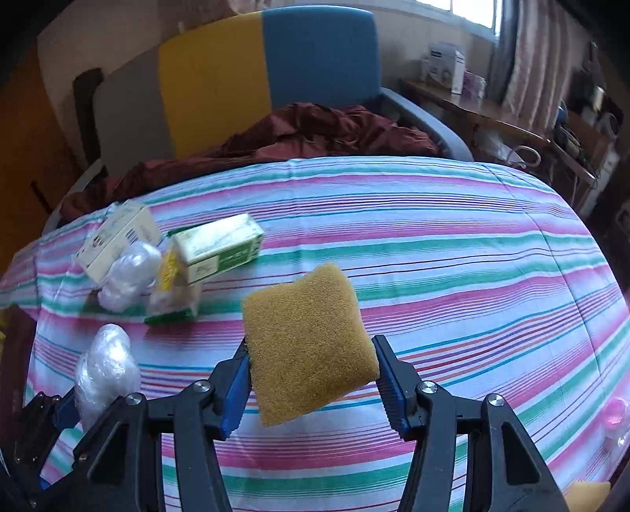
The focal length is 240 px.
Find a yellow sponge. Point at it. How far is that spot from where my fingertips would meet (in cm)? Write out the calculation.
Where the fingertips would meet: pixel (315, 341), depth: about 12.9 cm
Yellow sponge: pixel (307, 347), depth: about 9.8 cm
Forward = object depth - fingertip depth = 9.8 - 12.9 = -3.1 cm
Right of the fingertips: about -0.4 cm
Down from the fingertips: about -0.6 cm
Total distance = sqrt(forward^2 + right^2 + down^2) = sqrt((-3.1)^2 + (-0.4)^2 + (-0.6)^2) = 3.2 cm
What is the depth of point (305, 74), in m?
0.559
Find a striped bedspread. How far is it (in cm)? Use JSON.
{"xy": [452, 236], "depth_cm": 21.6}
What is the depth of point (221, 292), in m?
0.191
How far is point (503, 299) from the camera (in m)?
0.169
